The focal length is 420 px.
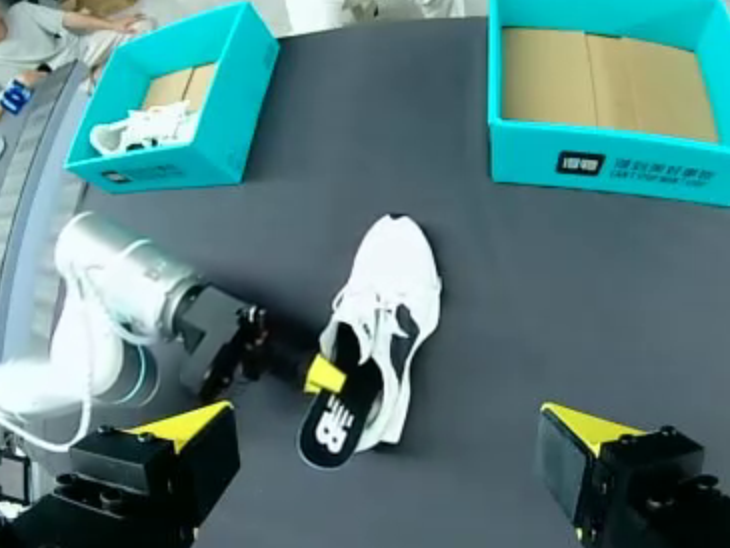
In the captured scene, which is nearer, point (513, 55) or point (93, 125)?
point (513, 55)

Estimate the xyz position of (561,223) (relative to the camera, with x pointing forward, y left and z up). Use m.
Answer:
(0.498, -0.252, 0.065)

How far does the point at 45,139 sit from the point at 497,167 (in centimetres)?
135.3

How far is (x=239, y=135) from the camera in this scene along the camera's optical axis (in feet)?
2.104

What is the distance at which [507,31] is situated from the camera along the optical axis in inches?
22.84

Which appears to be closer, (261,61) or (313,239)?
(313,239)

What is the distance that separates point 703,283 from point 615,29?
0.423m

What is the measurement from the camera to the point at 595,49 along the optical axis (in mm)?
528

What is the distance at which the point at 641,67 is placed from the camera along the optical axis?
49.9 cm

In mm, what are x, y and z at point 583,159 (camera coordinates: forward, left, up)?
(428, -252, 133)

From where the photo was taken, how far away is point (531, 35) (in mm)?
566

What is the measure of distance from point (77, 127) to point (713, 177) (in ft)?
5.448

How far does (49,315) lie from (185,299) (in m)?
0.654

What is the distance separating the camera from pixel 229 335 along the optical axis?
1.301 feet

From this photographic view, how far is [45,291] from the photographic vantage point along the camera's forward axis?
798 mm

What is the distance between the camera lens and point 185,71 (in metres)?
0.784

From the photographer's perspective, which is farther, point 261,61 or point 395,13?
point 395,13

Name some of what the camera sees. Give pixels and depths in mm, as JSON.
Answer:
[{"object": "shoe", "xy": [399, 291], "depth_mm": 475}]
